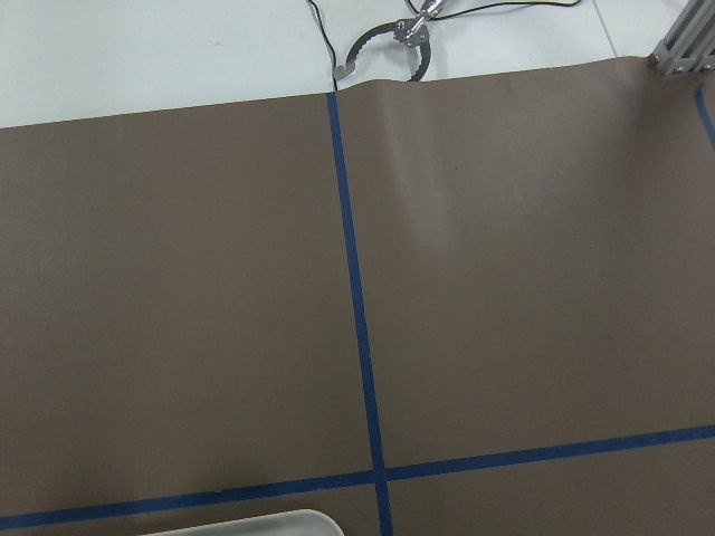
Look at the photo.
is the camera less than 50 in away from the spot at (470, 106)
Answer yes or no.
Answer:
Yes.
how far away is the spot at (169, 331) from the spot at (470, 106)
Report lengths in inches. Tell me briefly.
Answer:
approx 15.3 in
More than 30 in between the camera and the spot at (434, 498)? Answer yes or no.
Answer:
No.
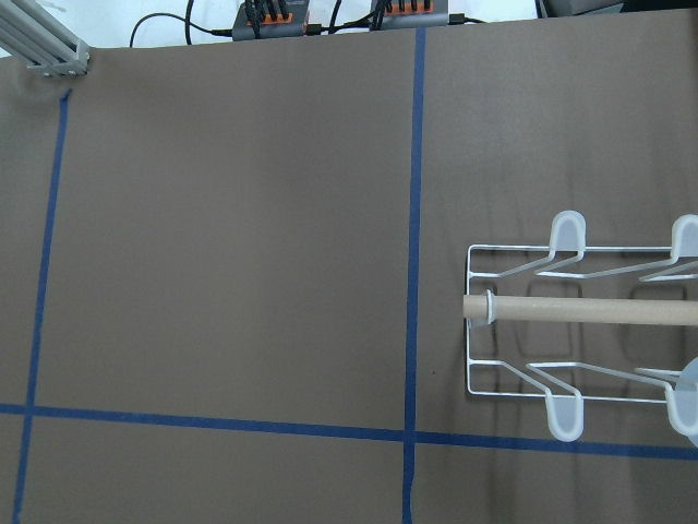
is the camera less than 30 in away from the spot at (322, 56)
Answer yes or no.
Answer:
Yes.
how far away is the spot at (322, 56) from the spot at (33, 152)
Report lengths in inches. Tell me briefly.
Answer:
approx 13.6 in
More than 10 in between the camera and the spot at (232, 54)? Answer yes or no.
Answer:
Yes.
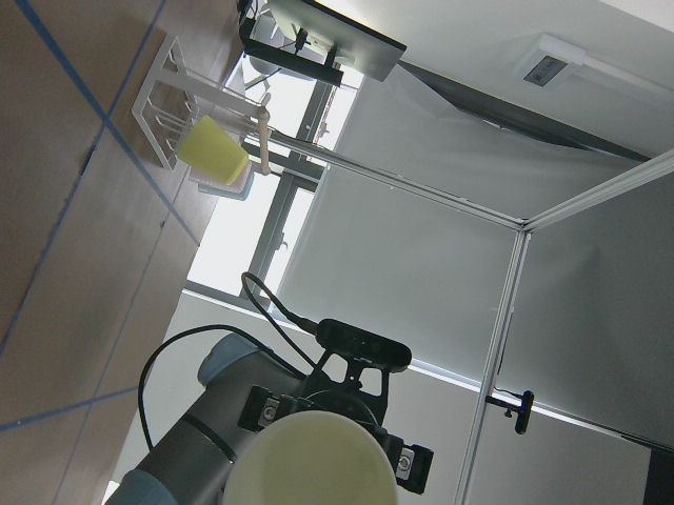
is the camera less than 100 in away from the spot at (439, 192)
Answer yes or no.
Answer:
Yes.
how far away is the spot at (405, 274) from the spot at (439, 192)
Report lengths in inches. Tell me briefly.
Answer:
approx 51.3 in
More than 21 in between the camera and the spot at (158, 291)? Answer yes or no.
Answer:
Yes.
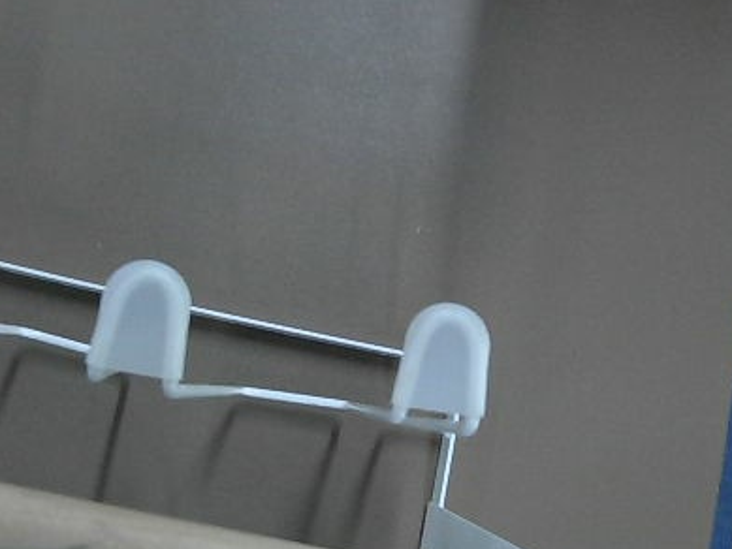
is the camera less than 11 in away from the spot at (729, 213)
Answer yes or no.
Answer:
No.
how far away is the spot at (706, 219) from the spot at (138, 420)
Report lengths in inches. Tell me briefly.
Answer:
approx 9.9 in
More than 8 in between the camera and the spot at (424, 49)? Answer yes or no.
Answer:
Yes.
